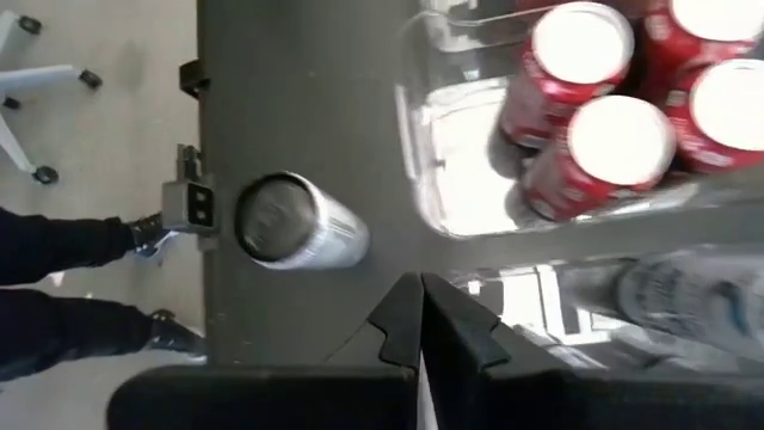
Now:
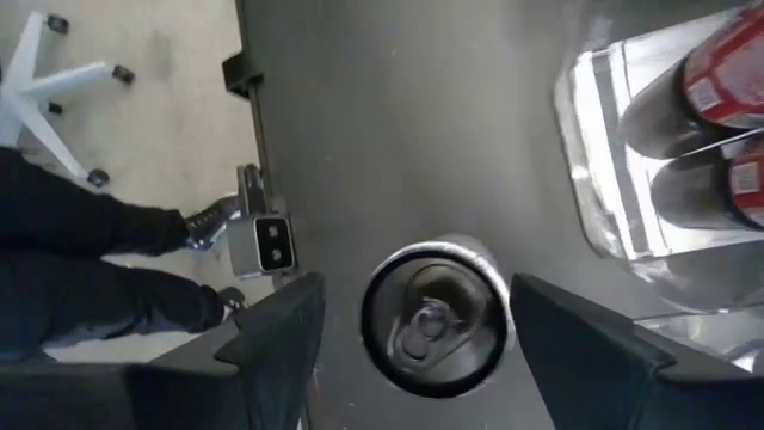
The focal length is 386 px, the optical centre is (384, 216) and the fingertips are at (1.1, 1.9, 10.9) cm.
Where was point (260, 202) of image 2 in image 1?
[193, 172]
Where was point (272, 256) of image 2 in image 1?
[197, 214]
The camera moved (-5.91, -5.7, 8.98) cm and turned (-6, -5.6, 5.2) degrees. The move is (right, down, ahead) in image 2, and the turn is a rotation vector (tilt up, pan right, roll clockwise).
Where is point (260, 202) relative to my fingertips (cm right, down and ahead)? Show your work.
Same point in image 1: (193, 172)
Lens distortion: small
Corrected for the turn = (193, 172) rotated by (6, 5.6, -5.2) degrees = (231, 149)
Parallax in y = 149 - 202 = -53 px
Pixels from centre = 149 - 216 = -67 px
Depth = (focal length * move down - pixels from centre * move ahead) / parallax = (386 * (-5.7) - (-67) * 8.98) / (-53) = (-2200.2 - (-601.66)) / (-53) = -1598.54 / (-53) = 30.2 cm
Right of the camera = (x - centre x) * depth / focal length = (260 - 384) * 30.2 / 386 = -9.7 cm
Down from the camera = (y - centre y) * depth / focal length = (202 - 216) * 30.2 / 386 = -1.1 cm
Offset = (right, down, depth) - fingertips = (-9.7, -1.1, 30.2) - (1.1, 1.9, 10.9) = (-10.8, -3.0, 19.3) cm
Between the fingers? no
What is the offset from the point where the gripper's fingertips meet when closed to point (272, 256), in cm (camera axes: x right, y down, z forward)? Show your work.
Same point in image 1: (197, 214)
Lens distortion: small
Corrected for the turn = (197, 214) rotated by (6, 5.6, -5.2) degrees = (240, 189)
Parallax in y = 189 - 256 = -67 px
Pixels from centre = 189 - 216 = -27 px
Depth = (focal length * move down - pixels from centre * move ahead) / parallax = (386 * (-5.7) - (-27) * 8.98) / (-67) = (-2200.2 - (-242.46)) / (-67) = -1957.74 / (-67) = 29.2 cm
Right of the camera = (x - centre x) * depth / focal length = (272 - 384) * 29.2 / 386 = -8.5 cm
Down from the camera = (y - centre y) * depth / focal length = (256 - 216) * 29.2 / 386 = 3.0 cm
Offset = (right, down, depth) - fingertips = (-8.5, 3.0, 29.2) - (1.1, 1.9, 10.9) = (-9.6, 1.1, 18.3) cm
Between the fingers? no
